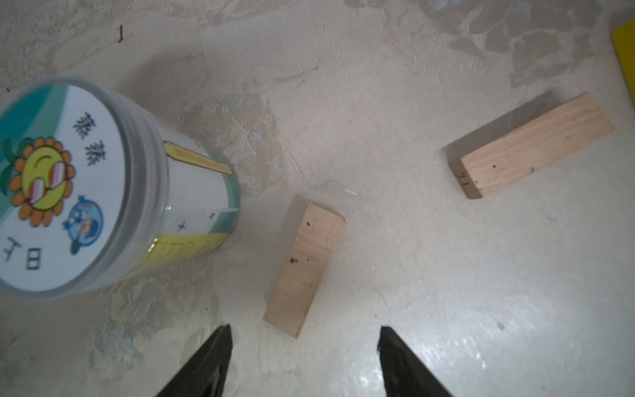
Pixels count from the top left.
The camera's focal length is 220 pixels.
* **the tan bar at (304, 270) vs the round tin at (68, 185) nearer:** the round tin
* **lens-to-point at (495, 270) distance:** 134 millimetres
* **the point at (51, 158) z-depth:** 86 millimetres
